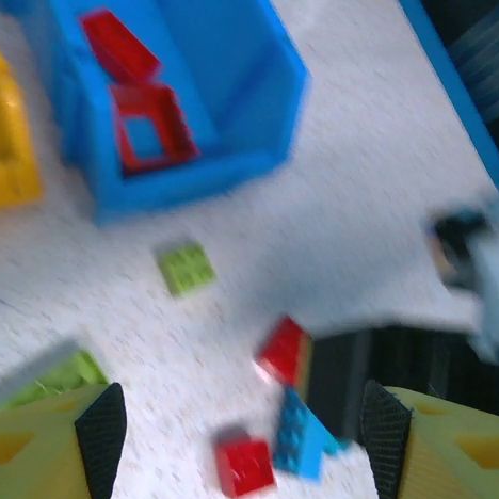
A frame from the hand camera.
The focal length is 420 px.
Given that the square green lego seen at (186, 267) won't move, must the blue brick seen at (304, 437) go left or right to reach it?
Answer: left
Which direction in the image, down or up, should the square green lego seen at (186, 267) be moved toward the blue brick seen at (304, 437)?
Answer: down
fingertips short of the square green lego seen at (186, 267) after moving the gripper 0.1 metres forward? Answer yes or no.
Answer: Yes
